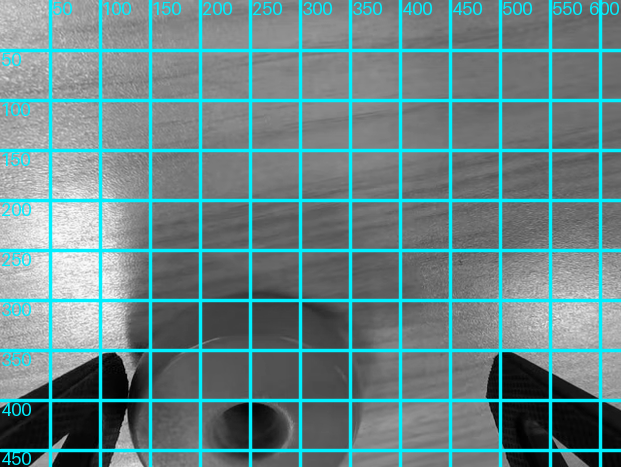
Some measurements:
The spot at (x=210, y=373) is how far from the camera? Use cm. 8.4 cm
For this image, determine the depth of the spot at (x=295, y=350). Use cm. 8.5 cm
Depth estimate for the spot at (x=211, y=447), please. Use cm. 9.0 cm
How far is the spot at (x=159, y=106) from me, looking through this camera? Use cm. 8.5 cm
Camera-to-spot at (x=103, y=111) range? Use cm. 8.4 cm
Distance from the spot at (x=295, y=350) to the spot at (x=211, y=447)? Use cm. 3.3 cm
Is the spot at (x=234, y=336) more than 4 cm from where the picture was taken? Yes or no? Yes
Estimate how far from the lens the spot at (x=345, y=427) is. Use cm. 9.3 cm
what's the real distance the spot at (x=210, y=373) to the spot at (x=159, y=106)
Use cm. 6.1 cm
